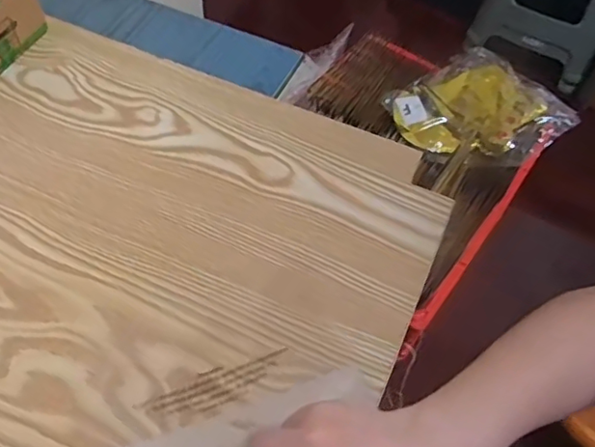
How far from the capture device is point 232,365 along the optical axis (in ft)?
1.35

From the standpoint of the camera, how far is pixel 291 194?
0.51 meters

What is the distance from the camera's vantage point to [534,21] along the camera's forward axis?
5.749 feet

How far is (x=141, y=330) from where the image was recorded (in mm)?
423

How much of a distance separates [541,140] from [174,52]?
1.818 ft

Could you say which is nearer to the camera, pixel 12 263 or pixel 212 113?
pixel 12 263

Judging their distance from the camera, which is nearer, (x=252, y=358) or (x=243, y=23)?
(x=252, y=358)

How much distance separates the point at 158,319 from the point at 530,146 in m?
0.65

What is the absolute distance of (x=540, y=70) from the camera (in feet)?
6.15

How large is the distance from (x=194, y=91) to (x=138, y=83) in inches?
2.31

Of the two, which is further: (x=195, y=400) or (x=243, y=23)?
(x=243, y=23)

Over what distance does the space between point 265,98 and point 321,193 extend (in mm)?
127

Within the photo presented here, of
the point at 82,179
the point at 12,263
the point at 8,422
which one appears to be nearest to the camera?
the point at 8,422

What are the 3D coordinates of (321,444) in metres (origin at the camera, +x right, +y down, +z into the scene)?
(0.013, 0.118, 0.305)

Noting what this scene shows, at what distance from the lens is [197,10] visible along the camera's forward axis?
1.52m

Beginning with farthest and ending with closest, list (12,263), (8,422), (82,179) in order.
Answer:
1. (82,179)
2. (12,263)
3. (8,422)

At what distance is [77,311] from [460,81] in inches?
28.93

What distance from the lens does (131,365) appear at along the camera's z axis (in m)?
0.41

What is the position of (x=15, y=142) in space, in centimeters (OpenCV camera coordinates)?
(-26.4, -7.6, 51.7)

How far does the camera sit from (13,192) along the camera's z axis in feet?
1.60

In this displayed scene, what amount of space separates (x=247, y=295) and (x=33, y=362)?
0.538ft

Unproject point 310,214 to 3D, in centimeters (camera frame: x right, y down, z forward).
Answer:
(1.1, -0.8, 49.5)

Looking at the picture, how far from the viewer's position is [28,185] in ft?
1.61
